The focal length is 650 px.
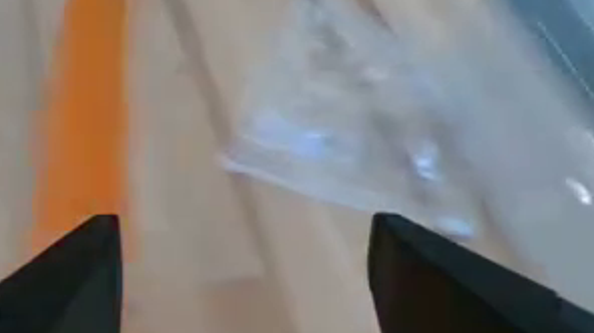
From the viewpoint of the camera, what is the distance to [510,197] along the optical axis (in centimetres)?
45.5

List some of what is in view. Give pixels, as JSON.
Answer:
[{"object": "hanging strip", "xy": [89, 83]}]

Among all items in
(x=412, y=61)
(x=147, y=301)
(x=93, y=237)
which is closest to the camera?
(x=93, y=237)

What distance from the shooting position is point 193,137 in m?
0.394

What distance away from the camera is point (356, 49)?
49.2 cm

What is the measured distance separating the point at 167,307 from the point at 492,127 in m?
0.279

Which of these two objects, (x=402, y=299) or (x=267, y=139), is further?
(x=267, y=139)

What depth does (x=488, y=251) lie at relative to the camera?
1.383 feet

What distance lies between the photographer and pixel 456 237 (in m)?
0.420

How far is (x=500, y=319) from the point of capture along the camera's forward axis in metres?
0.075

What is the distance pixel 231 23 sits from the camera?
46.4 cm

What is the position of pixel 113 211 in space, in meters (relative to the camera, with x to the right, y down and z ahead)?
(-0.100, 0.025, 0.346)

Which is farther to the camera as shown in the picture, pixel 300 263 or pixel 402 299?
pixel 300 263

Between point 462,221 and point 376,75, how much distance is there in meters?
0.122

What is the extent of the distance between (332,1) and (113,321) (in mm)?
455

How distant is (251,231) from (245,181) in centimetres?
3.3

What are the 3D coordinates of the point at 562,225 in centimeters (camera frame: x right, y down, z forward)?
(16.9, 3.8, 45.6)

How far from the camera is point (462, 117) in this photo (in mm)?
486
